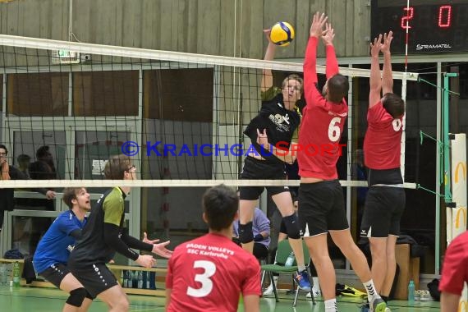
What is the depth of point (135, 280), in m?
14.273
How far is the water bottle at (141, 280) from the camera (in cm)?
1421.5
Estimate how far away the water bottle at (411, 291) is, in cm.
1301.6
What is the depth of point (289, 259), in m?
13.117
